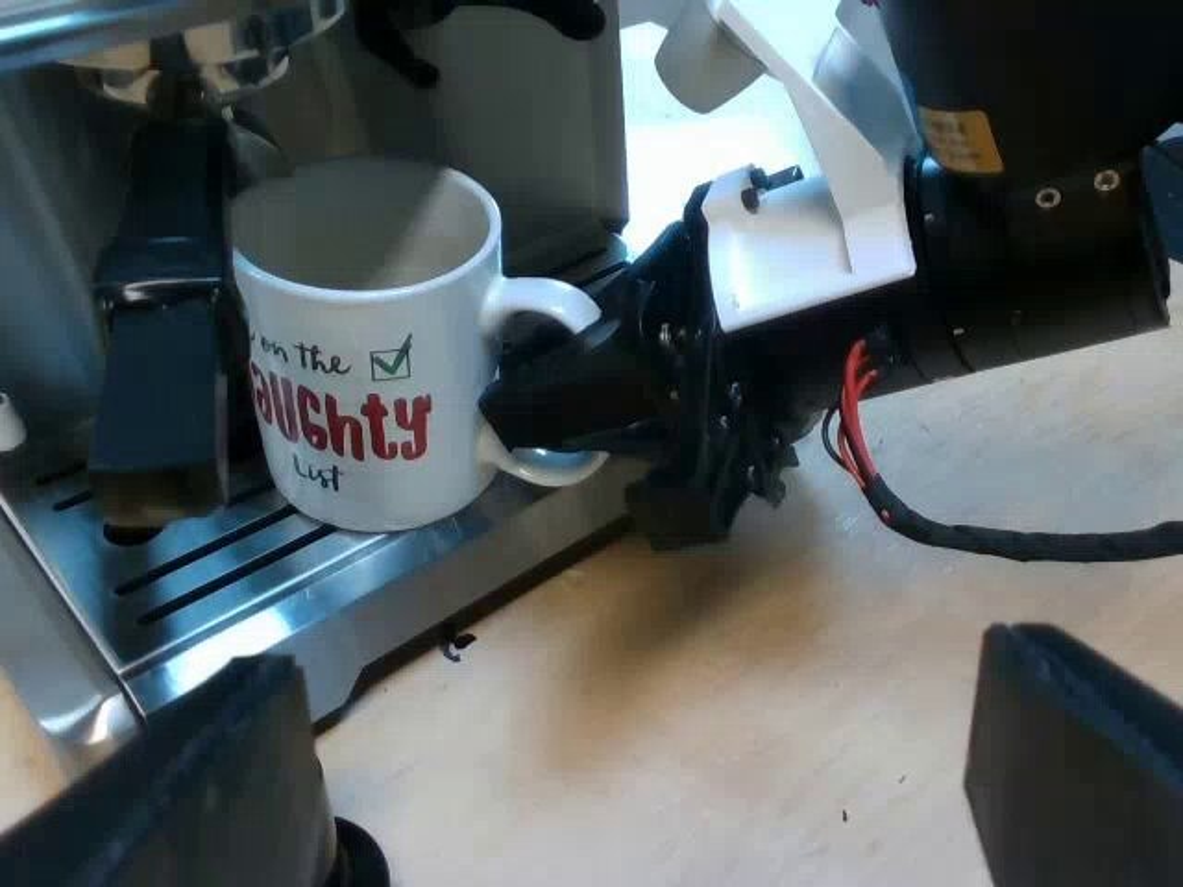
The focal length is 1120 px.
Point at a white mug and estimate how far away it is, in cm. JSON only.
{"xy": [370, 352], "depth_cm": 31.4}
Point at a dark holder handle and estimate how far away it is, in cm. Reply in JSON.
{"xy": [156, 352], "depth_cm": 20.7}
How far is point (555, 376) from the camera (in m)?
0.31
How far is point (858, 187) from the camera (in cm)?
26.4
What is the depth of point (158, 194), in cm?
24.0
